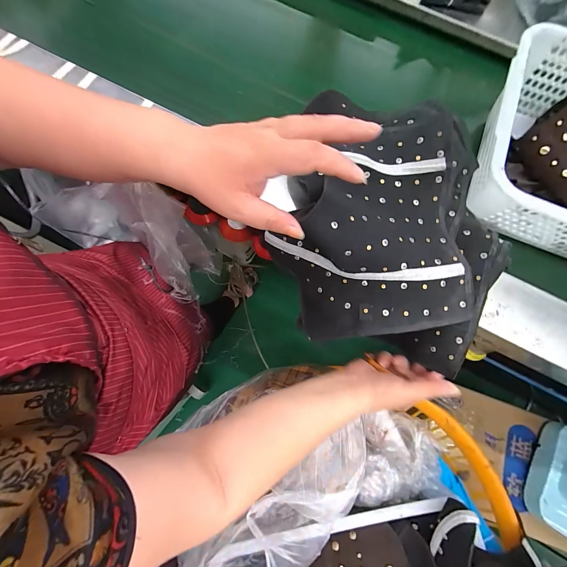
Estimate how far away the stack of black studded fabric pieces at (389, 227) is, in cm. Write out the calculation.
Edge pixels: (427, 103), (359, 337)
Real span: about 30.8 cm
Span in pixels = sqrt((427 - 359)^2 + (337 - 103)^2) = 244 px
Focal length: about 270 px
Distance = focal length * real span / span in pixels = 270 * 30.8 / 244 = 34.1 cm
